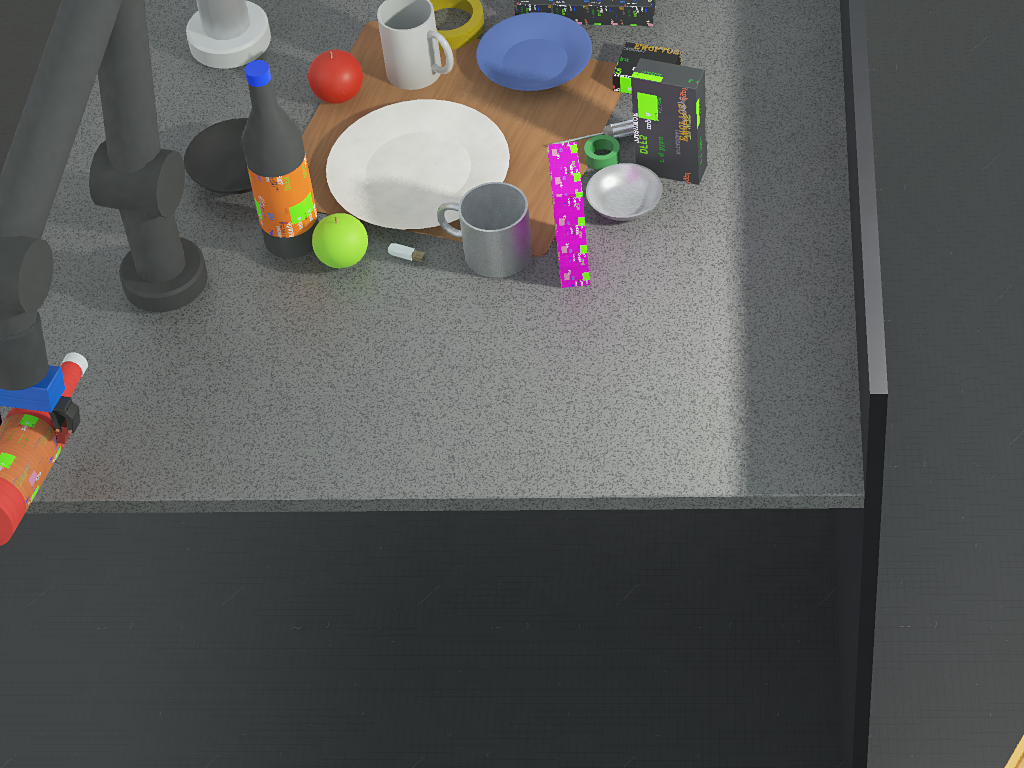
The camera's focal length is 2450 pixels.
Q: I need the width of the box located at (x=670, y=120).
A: 0.3 feet
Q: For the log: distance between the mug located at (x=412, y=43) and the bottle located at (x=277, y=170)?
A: 1.2 feet
